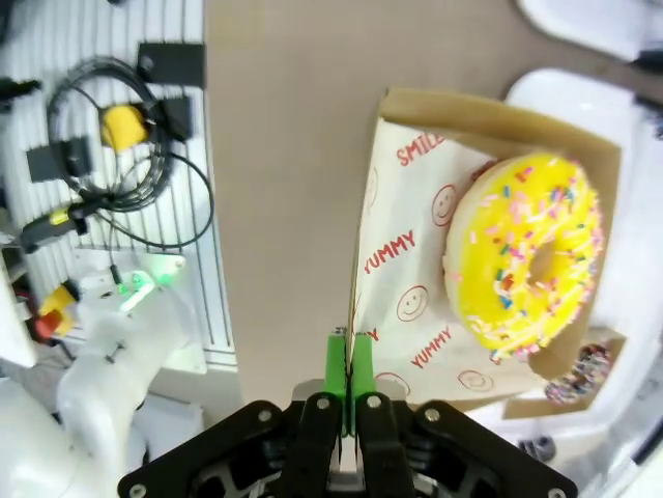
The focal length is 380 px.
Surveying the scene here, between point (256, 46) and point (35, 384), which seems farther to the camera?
point (35, 384)

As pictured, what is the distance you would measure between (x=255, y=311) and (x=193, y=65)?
0.312 meters

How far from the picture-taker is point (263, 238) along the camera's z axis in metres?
0.359

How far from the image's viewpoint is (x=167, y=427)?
1632mm

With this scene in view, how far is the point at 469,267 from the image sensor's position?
0.140 metres

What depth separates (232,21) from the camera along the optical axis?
0.881ft

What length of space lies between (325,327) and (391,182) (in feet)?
0.913

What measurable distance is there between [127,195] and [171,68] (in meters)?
0.197

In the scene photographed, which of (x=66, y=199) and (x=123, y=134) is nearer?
(x=123, y=134)

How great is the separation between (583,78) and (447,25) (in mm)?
124

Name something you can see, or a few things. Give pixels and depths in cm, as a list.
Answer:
- yellow donut [523, 253]: 13.7 cm

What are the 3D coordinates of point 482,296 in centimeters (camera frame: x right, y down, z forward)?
(6.0, 1.6, 14.3)

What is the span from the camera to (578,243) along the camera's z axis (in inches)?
5.68

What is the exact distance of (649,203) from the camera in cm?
29.3

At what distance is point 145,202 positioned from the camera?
0.497 meters

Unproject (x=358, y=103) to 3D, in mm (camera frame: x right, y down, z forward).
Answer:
(22, -128, 295)

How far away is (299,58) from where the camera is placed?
28.1 centimetres

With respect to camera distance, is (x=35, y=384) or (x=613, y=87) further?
(x=35, y=384)
